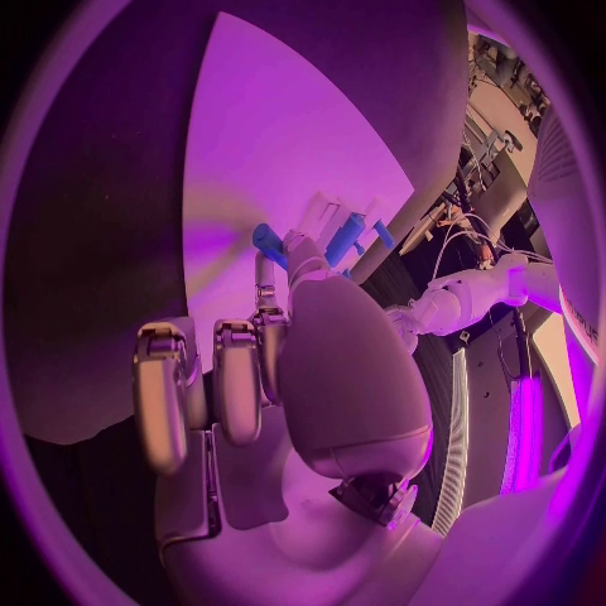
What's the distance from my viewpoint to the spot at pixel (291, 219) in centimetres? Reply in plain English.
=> I'd estimate 15.4cm.
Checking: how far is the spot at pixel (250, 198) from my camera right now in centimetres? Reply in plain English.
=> Depth: 11.0cm.
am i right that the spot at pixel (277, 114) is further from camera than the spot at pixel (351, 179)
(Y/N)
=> N
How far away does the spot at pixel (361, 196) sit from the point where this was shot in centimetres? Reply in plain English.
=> Approximately 19.5cm.
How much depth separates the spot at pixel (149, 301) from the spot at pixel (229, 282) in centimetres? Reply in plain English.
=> It's 5.7cm deeper.
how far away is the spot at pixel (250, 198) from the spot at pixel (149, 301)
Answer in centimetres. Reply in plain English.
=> Somewhere around 10.7cm.
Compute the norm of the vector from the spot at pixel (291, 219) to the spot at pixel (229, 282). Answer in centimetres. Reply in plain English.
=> Somewhere around 8.0cm.
